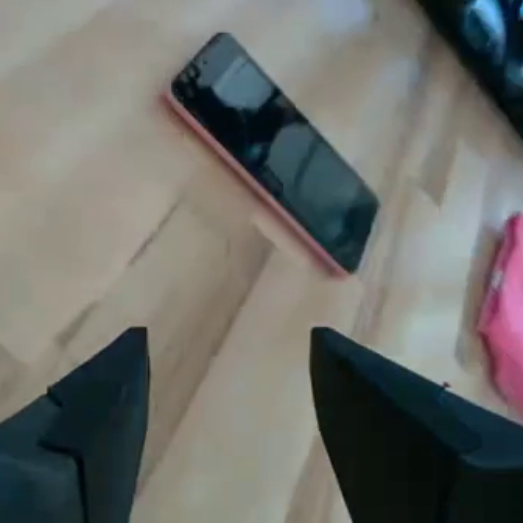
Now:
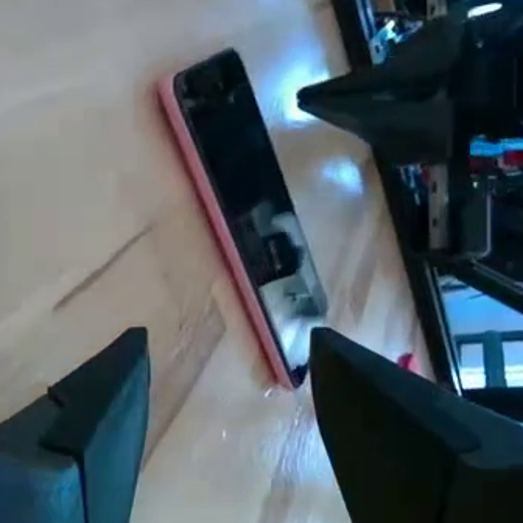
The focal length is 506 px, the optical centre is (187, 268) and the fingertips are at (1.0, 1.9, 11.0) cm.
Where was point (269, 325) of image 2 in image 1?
[313, 235]
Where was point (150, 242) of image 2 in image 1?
[187, 204]
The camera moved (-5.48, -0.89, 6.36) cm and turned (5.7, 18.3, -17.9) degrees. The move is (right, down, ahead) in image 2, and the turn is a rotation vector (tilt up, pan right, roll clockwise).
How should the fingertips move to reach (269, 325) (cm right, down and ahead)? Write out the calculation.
Same point in image 1: (313, 235)
Lens distortion: small
With the camera's turn undone = (313, 235) rotated by (-5.7, -18.3, 17.9) degrees = (147, 300)
Shift in x = 147 - 269 = -122 px
Pixels from centre = 147 - 187 = -40 px
Depth = (focal length · move right - pixels from centre · move ahead) / shift = (506 · (-5.48) - (-40) · 6.36) / (-122) = (-2772.88 - (-254.4)) / (-122) = -2518.48 / (-122) = 20.6 cm
Right of the camera = (x - centre x) · depth / focal length = (269 - 187) · 20.6 / 506 = 3.3 cm
Down from the camera = (y - centre y) · depth / focal length = (325 - 268) · 20.6 / 506 = 2.3 cm
Offset = (right, down, depth) - fingertips = (3.3, 2.3, 20.6) - (1.0, 1.9, 11.0) = (2.3, 0.4, 9.6) cm
Between the fingers? no
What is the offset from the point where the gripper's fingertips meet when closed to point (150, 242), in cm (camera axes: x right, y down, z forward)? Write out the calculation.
Same point in image 1: (187, 204)
Lens distortion: small
With the camera's turn undone = (187, 204) rotated by (-5.7, -18.3, 17.9) degrees = (36, 230)
Shift in x = 36 - 150 = -114 px
Pixels from centre = 36 - 187 = -151 px
Depth = (focal length · move right - pixels from centre · move ahead) / shift = (506 · (-5.48) - (-151) · 6.36) / (-114) = (-2772.88 - (-960.36)) / (-114) = -1812.52 / (-114) = 15.9 cm
Right of the camera = (x - centre x) · depth / focal length = (150 - 187) · 15.9 / 506 = -1.2 cm
Down from the camera = (y - centre y) · depth / focal length = (242 - 268) · 15.9 / 506 = -0.8 cm
Offset = (right, down, depth) - fingertips = (-1.2, -0.8, 15.9) - (1.0, 1.9, 11.0) = (-2.2, -2.7, 4.9) cm
Between the fingers? no
